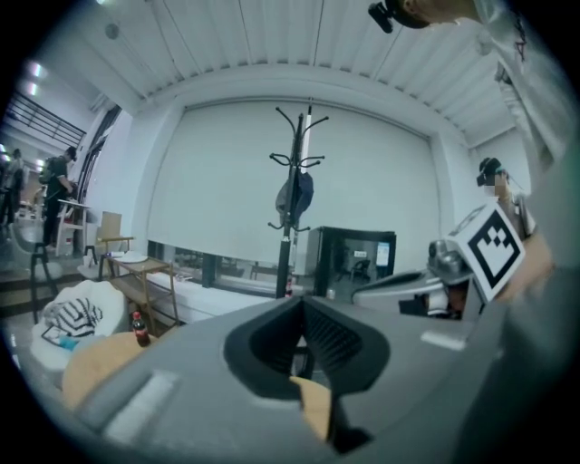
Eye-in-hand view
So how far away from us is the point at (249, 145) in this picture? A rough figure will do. 119 centimeters.
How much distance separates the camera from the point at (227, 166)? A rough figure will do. 117 centimeters.
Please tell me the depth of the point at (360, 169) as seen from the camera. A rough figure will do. 119 centimeters.
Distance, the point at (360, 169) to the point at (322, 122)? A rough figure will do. 65 centimeters.
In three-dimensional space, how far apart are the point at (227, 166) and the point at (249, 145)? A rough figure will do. 30 centimeters.
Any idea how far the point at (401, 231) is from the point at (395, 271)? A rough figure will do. 40 centimeters.
